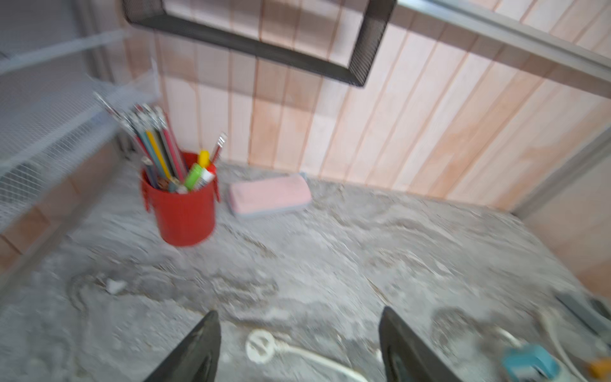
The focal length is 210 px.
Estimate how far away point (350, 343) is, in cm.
30.8
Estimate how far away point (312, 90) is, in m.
0.447
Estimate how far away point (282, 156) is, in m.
0.535
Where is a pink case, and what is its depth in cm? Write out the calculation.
Position in the image: (283, 194)
Opposite edges: (229, 202), (309, 190)
Span in pixels = √((309 − 229)² + (202 − 190)²) = 81 px
Actual span ≈ 16.3 cm
Depth = focal length × actual span / span in pixels = 210 × 16.3 / 81 = 42.3 cm
